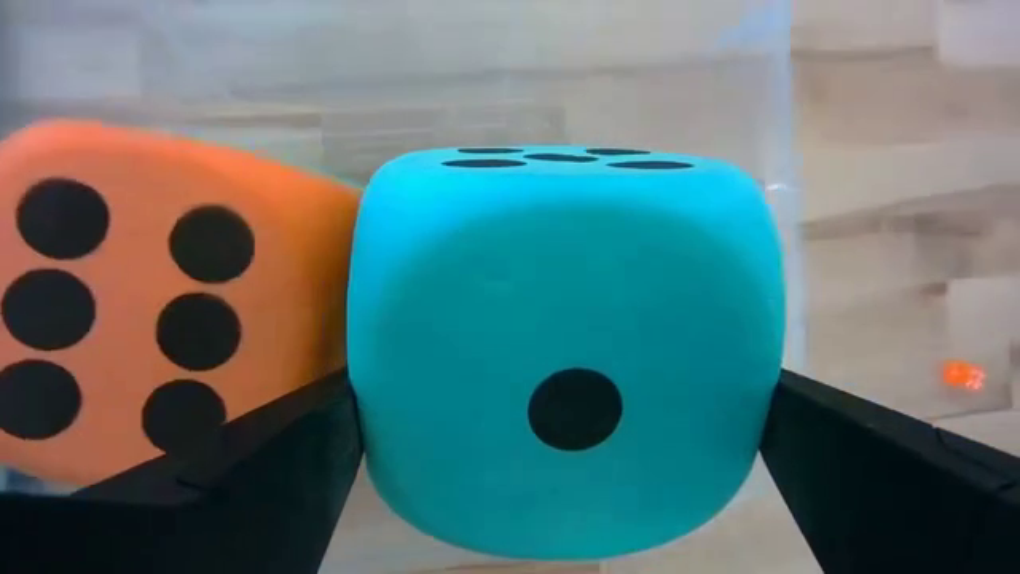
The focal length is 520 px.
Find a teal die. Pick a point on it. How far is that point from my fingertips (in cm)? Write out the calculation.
Where the fingertips would meet: pixel (562, 381), depth ≈ 11.0 cm
Teal die: pixel (564, 295), depth ≈ 8.5 cm
Forward = object depth - fingertip depth = 8.5 - 11.0 = -2.5 cm
Right of the fingertips ≈ -0.2 cm
Down from the fingertips ≈ -1.8 cm
Total distance = √(forward² + right² + down²) = √((-2.5)² + (-0.2)² + (-1.8)²) = 3.1 cm
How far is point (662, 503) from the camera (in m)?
0.093
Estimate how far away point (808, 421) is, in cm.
8.6
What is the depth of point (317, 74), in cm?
26.6
